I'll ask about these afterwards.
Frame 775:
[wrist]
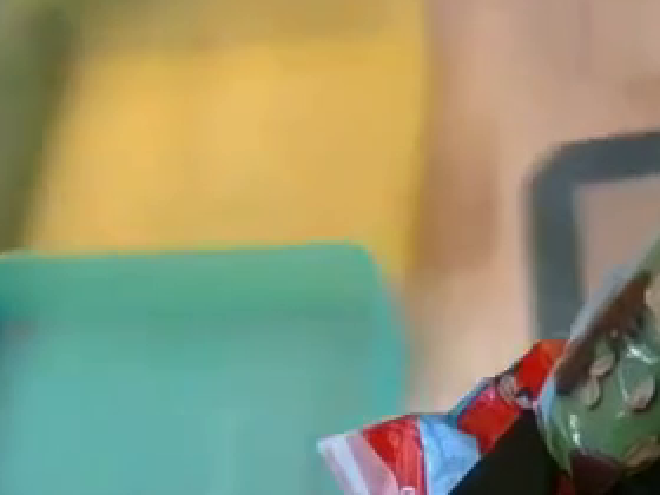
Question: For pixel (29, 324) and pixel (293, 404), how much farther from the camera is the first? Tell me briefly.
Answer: Roughly 7.6 centimeters.

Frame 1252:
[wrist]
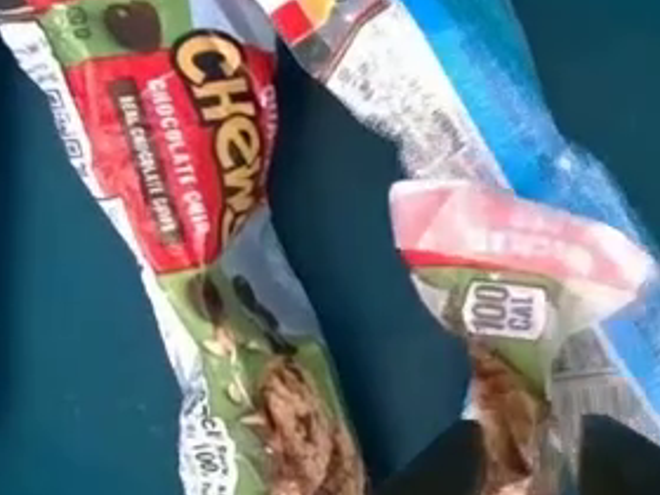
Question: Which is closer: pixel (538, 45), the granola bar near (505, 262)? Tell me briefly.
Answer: The granola bar near (505, 262) is nearer.

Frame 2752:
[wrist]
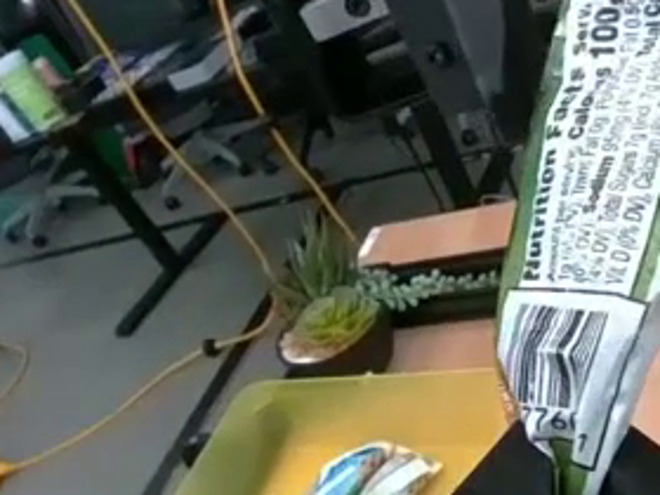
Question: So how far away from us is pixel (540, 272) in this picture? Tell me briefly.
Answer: Looks like 9.2 centimeters.

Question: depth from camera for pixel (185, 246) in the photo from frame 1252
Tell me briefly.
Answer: Approximately 11.7 centimeters.

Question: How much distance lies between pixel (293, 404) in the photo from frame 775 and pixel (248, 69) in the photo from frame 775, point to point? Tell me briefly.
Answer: Close to 21.4 centimeters.

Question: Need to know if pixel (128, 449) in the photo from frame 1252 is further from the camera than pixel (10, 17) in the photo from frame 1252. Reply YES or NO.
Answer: YES.

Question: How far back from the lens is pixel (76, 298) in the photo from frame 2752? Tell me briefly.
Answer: It's 366.2 centimeters away.

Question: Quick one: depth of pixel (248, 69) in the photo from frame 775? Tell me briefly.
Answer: Maybe 48.5 centimeters.

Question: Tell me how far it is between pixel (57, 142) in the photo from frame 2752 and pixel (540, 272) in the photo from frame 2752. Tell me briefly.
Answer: They're about 265.9 centimeters apart.

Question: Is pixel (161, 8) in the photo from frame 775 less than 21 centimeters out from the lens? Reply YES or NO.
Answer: NO.

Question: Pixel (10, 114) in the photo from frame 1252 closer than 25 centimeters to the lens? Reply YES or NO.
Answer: YES.

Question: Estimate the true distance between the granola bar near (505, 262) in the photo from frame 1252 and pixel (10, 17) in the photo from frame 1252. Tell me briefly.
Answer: Approximately 7.5 centimeters.

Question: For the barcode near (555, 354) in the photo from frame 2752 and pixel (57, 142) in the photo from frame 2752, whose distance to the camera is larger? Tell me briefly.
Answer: Pixel (57, 142) in the photo from frame 2752 is the more distant one.

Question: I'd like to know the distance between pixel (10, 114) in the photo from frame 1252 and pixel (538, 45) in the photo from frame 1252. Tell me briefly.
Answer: The distance is about 9.4 centimeters.

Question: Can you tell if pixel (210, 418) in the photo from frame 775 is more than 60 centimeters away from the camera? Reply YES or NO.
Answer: NO.

